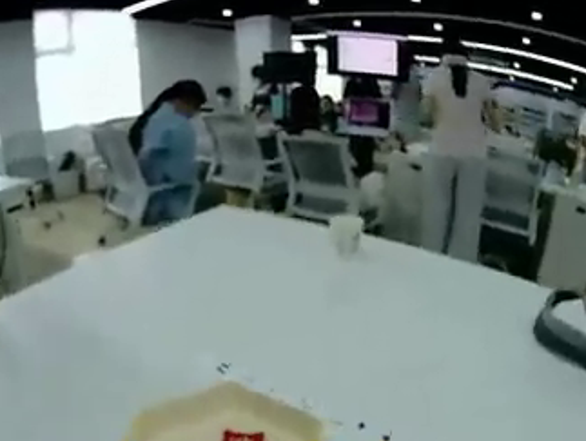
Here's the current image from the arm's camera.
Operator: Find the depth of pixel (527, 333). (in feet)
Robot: About 2 feet.
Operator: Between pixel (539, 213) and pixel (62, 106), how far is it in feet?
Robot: Just about 17 feet.
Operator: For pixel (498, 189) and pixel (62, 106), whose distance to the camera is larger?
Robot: Pixel (62, 106) sits farther back.
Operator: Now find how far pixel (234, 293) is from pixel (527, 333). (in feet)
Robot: My estimate is 2 feet.
